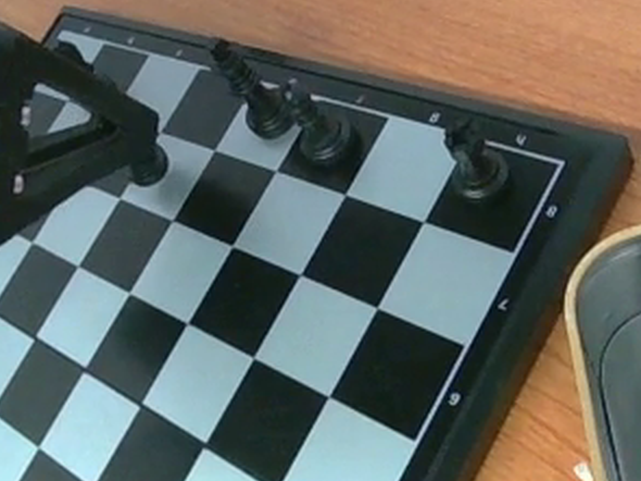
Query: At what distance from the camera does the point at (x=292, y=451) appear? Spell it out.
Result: twenty-six centimetres
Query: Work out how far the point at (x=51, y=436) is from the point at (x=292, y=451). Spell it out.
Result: ten centimetres
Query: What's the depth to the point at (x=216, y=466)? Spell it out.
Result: twenty-seven centimetres
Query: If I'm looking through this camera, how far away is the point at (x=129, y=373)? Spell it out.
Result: thirty centimetres
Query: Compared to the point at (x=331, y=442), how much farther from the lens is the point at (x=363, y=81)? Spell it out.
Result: six centimetres
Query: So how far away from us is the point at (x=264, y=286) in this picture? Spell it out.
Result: twenty-nine centimetres
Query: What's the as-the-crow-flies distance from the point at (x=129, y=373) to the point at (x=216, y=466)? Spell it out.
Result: five centimetres
